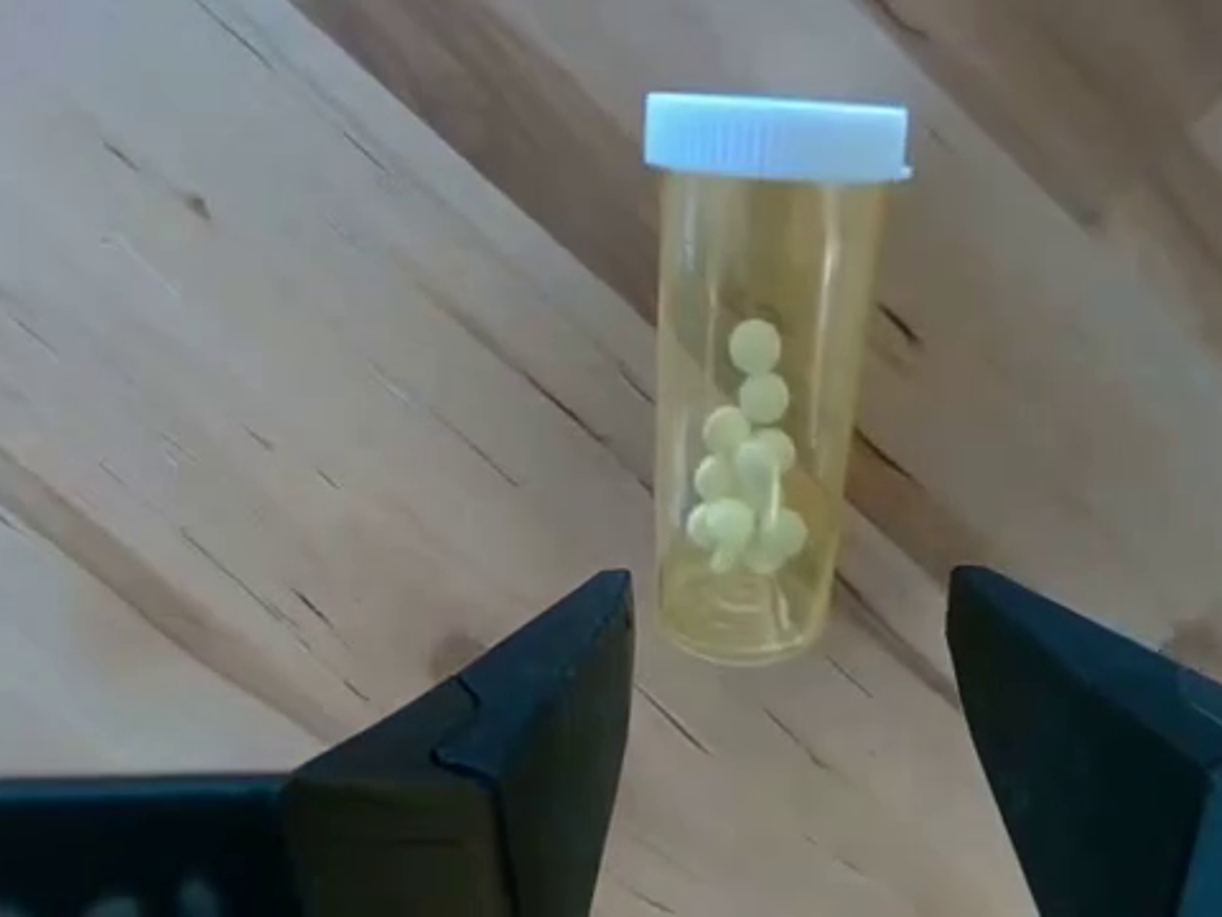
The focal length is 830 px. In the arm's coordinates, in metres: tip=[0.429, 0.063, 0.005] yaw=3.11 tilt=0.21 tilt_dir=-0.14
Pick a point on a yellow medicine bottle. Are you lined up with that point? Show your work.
Yellow medicine bottle: at (765, 383)
Where the gripper would land: (808, 592)
Error right in the picture ≈ -0.007 m
Error up in the picture ≈ 0.029 m
Picture right, in the arm's axes = (cos(yaw), sin(yaw)) = (cos(3.11), sin(3.11)) = (-1.000, 0.032)
Picture up, in the arm's axes = (-sin(yaw), cos(yaw)) = (-0.032, -1.000)
Move = error right · picture right + error up · picture up = -0.007 · (-1.000, 0.032) + 0.029 · (-0.032, -1.000) = (0.006, -0.029) m
Target = tip + move = (0.429, 0.063) + (0.006, -0.029) = (0.435, 0.034) m
Length of the move = √(0.006² + (-0.029)²) = 0.030 m
Lined up (within 0.02 m)? 0.030 ≥ 0.02, so no
